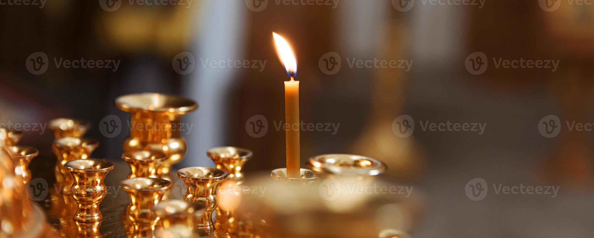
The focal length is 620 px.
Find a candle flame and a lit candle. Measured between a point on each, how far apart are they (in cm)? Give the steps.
Candle flame: at (286, 55), depth ≈ 30.6 cm
Lit candle: at (290, 106), depth ≈ 28.3 cm
Gap in the image plane ≈ 2.6 cm
Depth gap = 30.6 - 28.3 = 2.3 cm
Straight-line distance = √(gap in the image plane² + depth gap²) = √(2.6² + 2.3²) = 3.5 cm
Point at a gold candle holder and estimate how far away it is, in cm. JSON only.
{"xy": [156, 124], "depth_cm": 39.0}
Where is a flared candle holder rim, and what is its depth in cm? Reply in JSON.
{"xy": [147, 107], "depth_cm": 39.3}
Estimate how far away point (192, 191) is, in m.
0.31
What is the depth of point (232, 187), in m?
0.36
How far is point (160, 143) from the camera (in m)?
0.40
